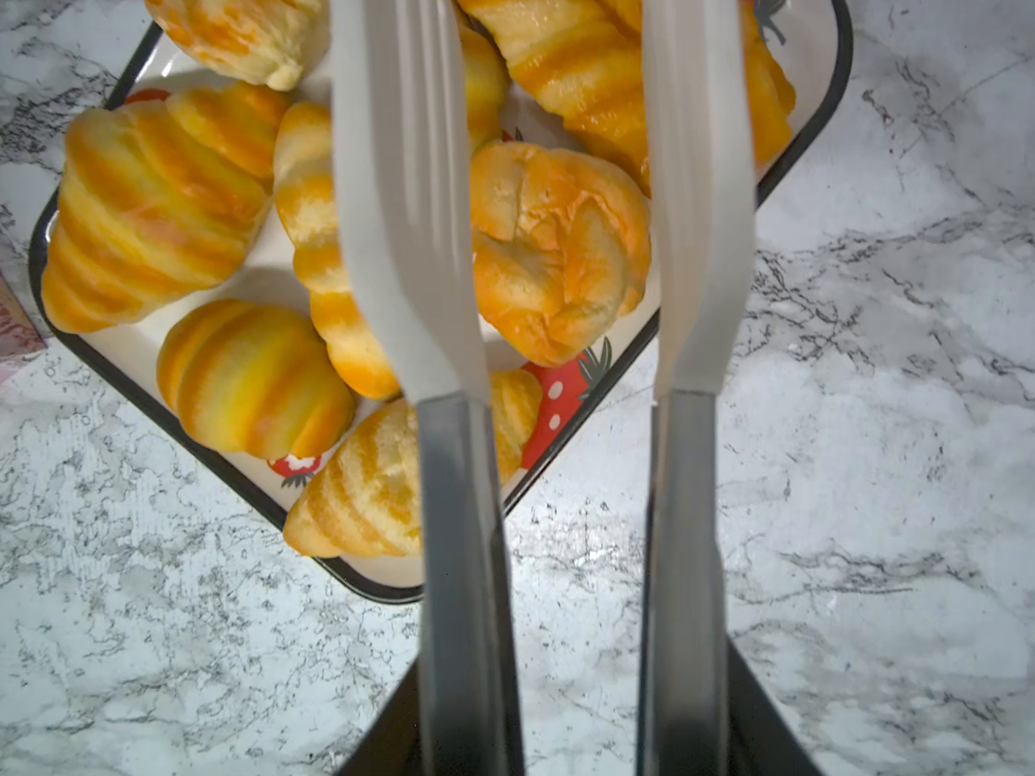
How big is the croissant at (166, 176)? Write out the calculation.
Physical size ≈ 10.0 cm
Opposite edges: (143, 316), (181, 92)
Apparent size = √((181 - 143)² + (316 - 92)²) = 227 px
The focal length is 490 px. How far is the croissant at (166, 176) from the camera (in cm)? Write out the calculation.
Distance = focal length × physical size / apparent size = 490 × 10.0 / 227 = 21.6 cm
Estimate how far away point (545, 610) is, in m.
0.271
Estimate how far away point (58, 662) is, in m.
0.294
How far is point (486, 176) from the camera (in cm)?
20.2
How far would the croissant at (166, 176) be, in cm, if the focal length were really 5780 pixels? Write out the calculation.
Distance = focal length × physical size / apparent size = 5780 × 10.0 / 227 = 254.6 cm
